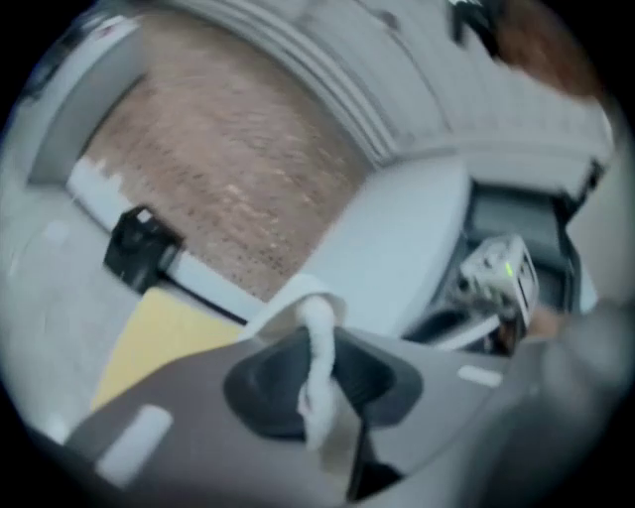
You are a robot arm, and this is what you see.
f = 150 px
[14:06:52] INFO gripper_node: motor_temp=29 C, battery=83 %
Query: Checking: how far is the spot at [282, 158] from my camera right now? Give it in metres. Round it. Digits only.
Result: 1.29
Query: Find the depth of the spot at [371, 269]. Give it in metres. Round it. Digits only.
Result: 1.02
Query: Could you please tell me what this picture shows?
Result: It is a blurry fisheye view from a wrist or gripper camera, showing a speckled brown surface with pale edging, a white panel, a yellow patch and some dark and grey equipment.
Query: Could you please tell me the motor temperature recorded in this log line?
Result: 29 C
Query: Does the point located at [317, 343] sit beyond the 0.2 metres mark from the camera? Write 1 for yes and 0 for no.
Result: 0
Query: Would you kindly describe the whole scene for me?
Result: A round, distorted view shows a brown speckled area bordered by pale edges, with a ridged whitish surface along the top. A small black object sits at the left near a flat yellow patch, and a pale grey device with a bright green mark is at the right. A grey and dark structure with a white, cord-like piece in the middle fills the bottom of the view.
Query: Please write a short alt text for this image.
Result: Blurry fisheye view of a brown speckled surface and equipment
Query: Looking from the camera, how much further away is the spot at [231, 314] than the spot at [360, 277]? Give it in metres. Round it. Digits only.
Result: 0.36
